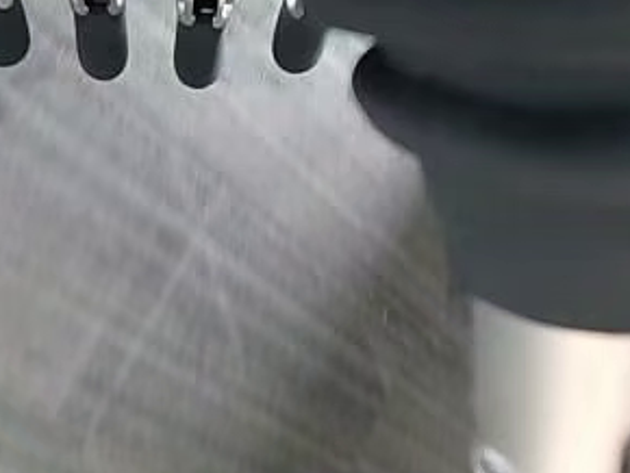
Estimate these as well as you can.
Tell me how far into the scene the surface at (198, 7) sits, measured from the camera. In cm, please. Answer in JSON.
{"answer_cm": 17}
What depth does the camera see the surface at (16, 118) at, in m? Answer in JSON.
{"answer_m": 0.59}
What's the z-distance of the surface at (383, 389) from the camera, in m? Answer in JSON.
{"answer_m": 0.96}
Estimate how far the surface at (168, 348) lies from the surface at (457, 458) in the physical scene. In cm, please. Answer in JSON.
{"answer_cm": 56}
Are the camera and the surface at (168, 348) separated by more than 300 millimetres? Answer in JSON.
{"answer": true}
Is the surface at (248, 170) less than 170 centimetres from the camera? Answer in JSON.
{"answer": true}
